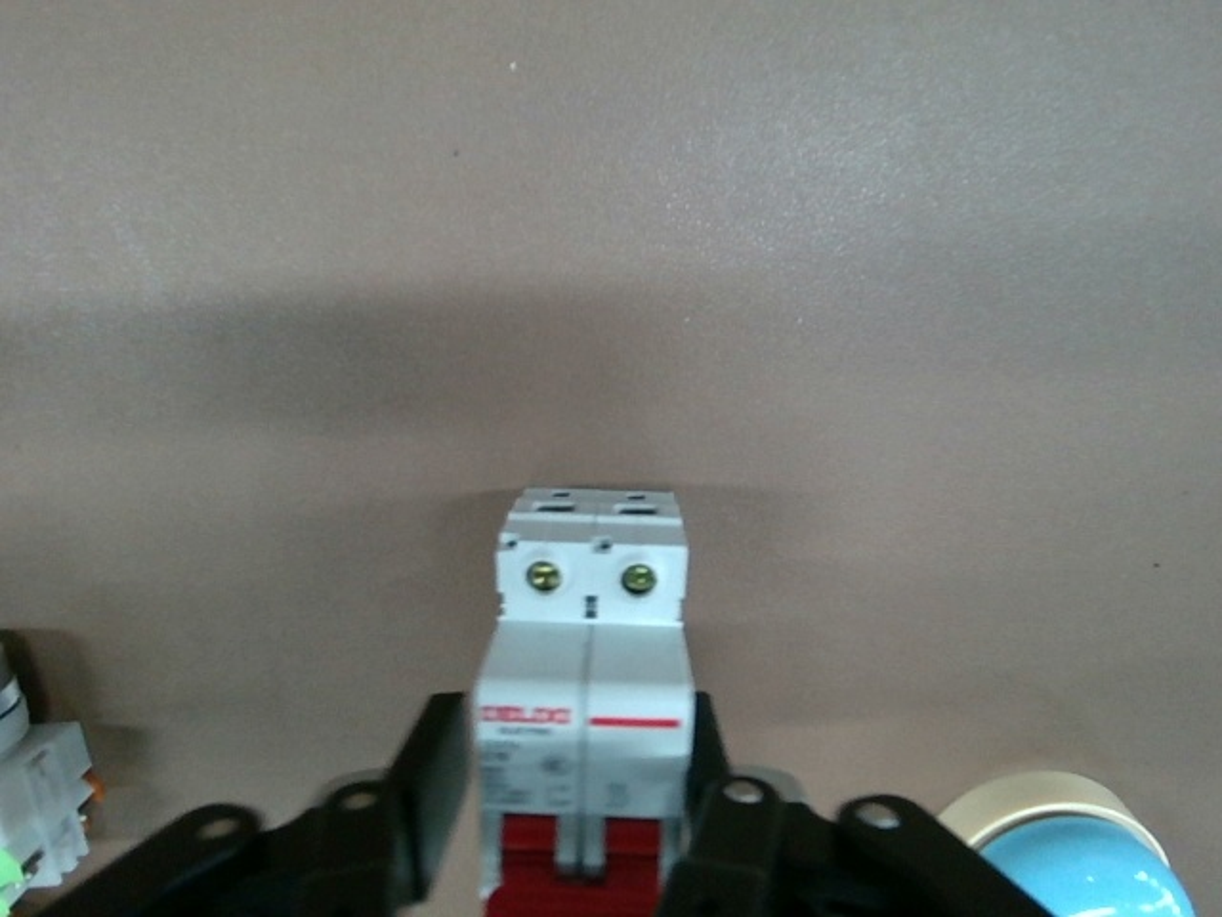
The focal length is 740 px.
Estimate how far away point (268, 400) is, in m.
0.174
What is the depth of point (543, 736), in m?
0.123
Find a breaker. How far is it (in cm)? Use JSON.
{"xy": [583, 692], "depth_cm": 12.4}
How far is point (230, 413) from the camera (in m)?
0.175
